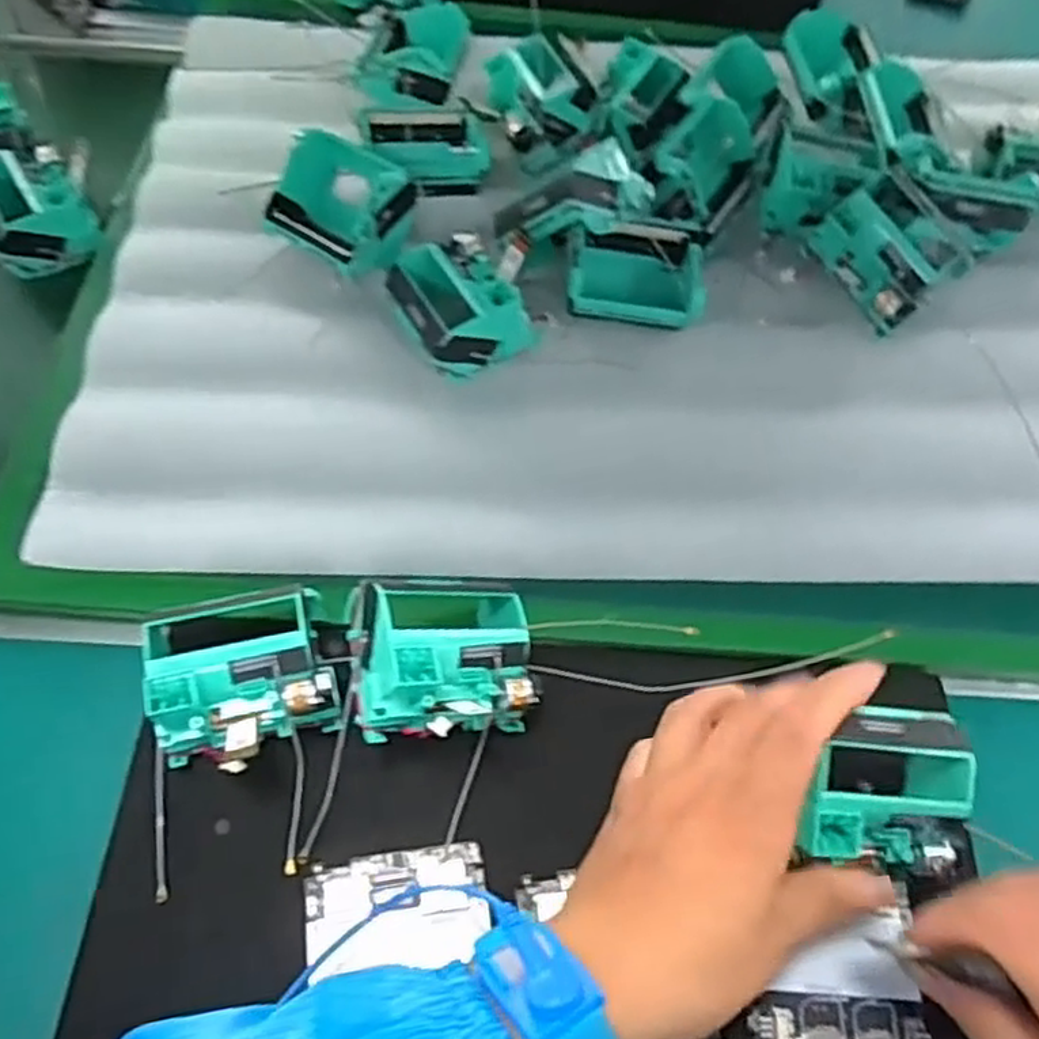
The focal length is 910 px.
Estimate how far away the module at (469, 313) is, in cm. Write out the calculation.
Opposite edges: (416, 244), (498, 363)
Real span ≈ 7.2 cm
Span in the image = √((498 − 416)² + (363 − 244)²) = 145 px
Distance = focal length × real span ÷ span in the image = 910 × 7.2 ÷ 145 = 45.2 cm
